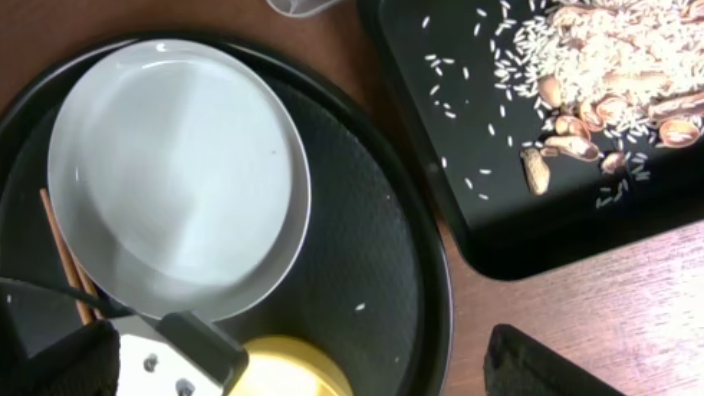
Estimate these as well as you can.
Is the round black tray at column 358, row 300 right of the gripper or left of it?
Right, judging by the image.
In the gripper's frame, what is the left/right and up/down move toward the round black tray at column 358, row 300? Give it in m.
Move the gripper 0.038 meters to the right and 0.128 meters down.
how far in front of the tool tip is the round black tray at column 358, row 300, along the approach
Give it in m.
Looks like 0.171 meters.
